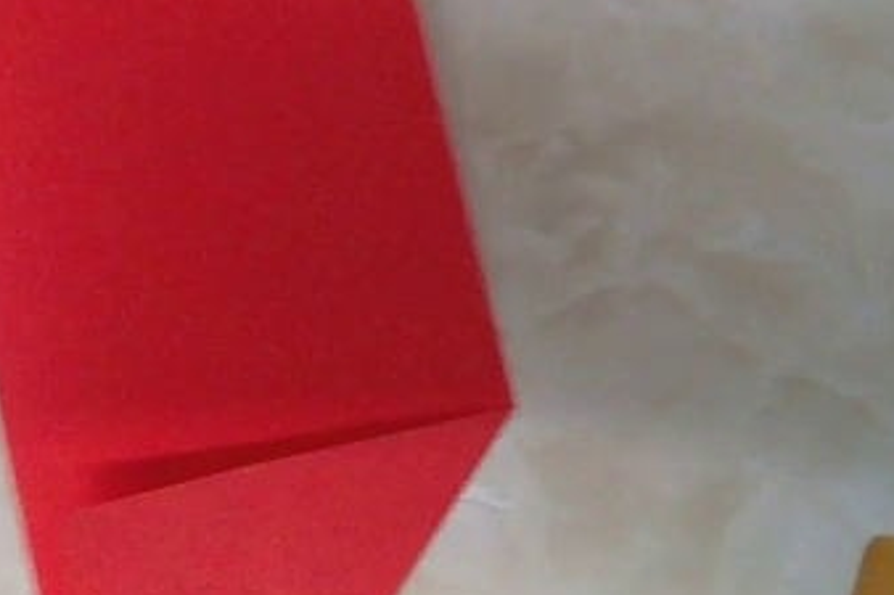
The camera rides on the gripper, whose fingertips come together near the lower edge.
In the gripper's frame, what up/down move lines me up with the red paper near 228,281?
3.1 centimeters down.

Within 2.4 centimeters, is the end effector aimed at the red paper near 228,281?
No.

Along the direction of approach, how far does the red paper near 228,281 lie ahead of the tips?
Approx. 10.8 centimeters.

